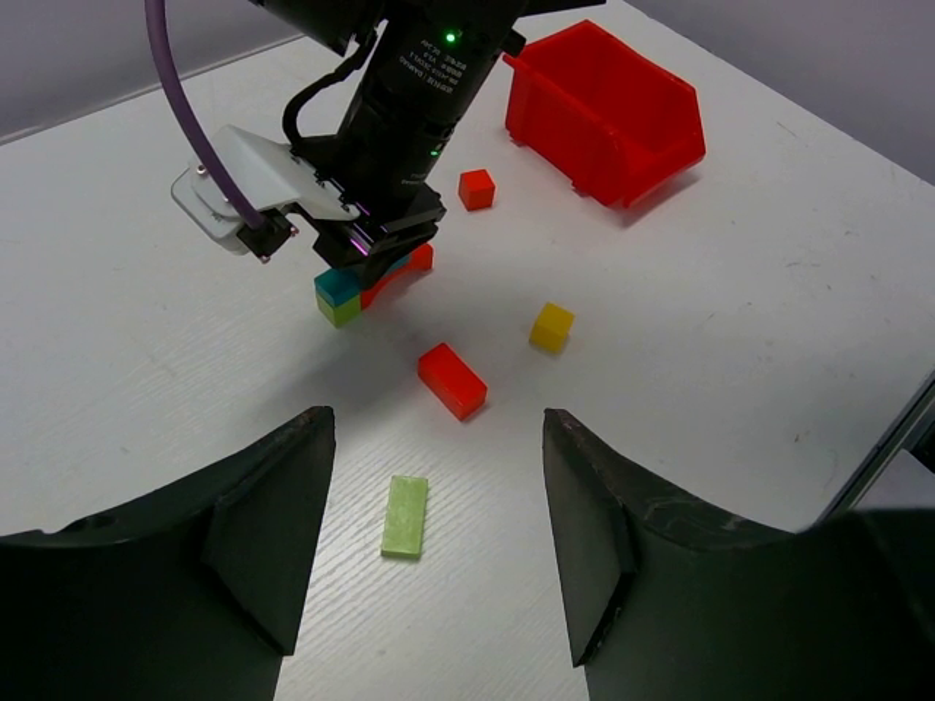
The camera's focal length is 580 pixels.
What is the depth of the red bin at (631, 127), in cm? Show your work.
Actual size ≈ 13.7 cm
Edge pixels: (563, 171), (639, 54)
Size in pixels = sqrt((639 - 563)^2 + (171 - 54)^2) = 140 px
Distance = focal length * actual size / size in pixels = 580 * 13.7 / 140 = 56.8 cm
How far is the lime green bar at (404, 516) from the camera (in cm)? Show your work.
Actual size ≈ 5.0 cm
Edge pixels: (400, 556), (409, 478)
Size in pixels = sqrt((409 - 400)^2 + (556 - 478)^2) = 79 px
Distance = focal length * actual size / size in pixels = 580 * 5.0 / 79 = 36.7 cm
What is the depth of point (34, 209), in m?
0.490
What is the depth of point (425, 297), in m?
0.476
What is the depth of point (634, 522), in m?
0.075
